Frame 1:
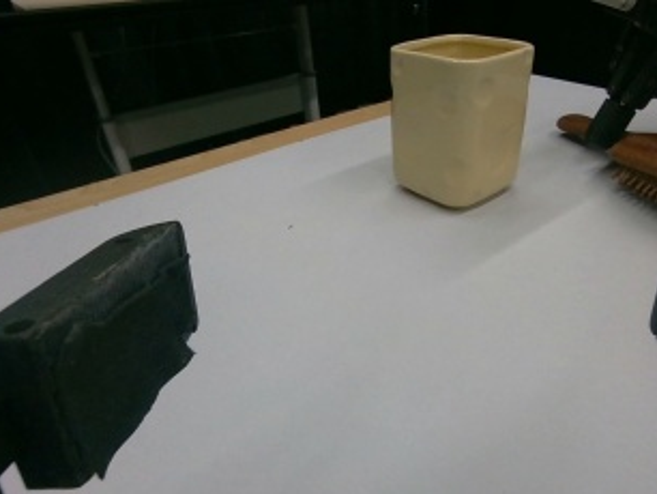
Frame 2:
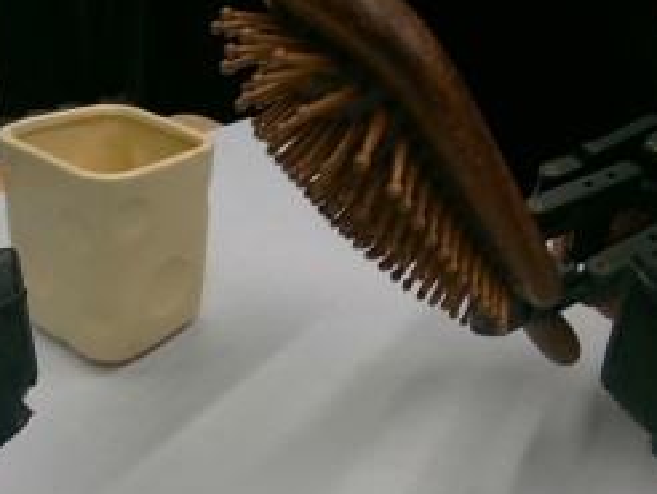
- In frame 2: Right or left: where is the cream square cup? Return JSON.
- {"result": "left"}
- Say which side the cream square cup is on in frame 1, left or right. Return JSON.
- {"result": "right"}
